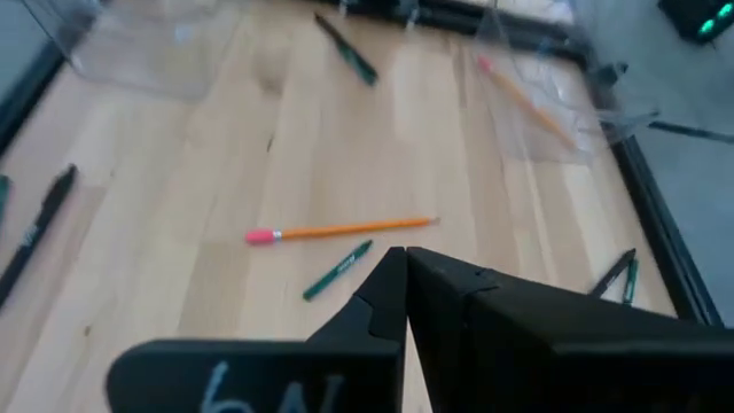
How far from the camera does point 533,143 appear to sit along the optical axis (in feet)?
1.699

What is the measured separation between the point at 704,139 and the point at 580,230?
2682 mm

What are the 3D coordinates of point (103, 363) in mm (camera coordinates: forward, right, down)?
(279, -200, 120)

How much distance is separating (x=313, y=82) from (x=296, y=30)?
0.334 ft

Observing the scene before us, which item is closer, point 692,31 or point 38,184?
point 38,184

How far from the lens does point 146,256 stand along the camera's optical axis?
0.325 m

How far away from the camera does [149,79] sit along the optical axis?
0.395 meters

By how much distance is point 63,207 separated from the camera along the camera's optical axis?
1.083 ft

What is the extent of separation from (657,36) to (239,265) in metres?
3.748

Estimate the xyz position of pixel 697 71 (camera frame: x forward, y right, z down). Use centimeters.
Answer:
(271.8, 245.1, -99.4)

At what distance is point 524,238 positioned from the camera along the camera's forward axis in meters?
0.431

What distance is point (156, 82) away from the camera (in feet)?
1.303

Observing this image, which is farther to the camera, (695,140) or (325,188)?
(695,140)

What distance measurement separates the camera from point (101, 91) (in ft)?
1.309

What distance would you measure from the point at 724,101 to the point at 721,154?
59.7 centimetres

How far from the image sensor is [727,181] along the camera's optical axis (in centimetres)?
216.1

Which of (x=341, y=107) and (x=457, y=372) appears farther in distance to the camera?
(x=341, y=107)

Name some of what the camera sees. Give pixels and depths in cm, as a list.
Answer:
- orange pencil (338,231): 37.5 cm
- short green crayon (338,270): 35.7 cm
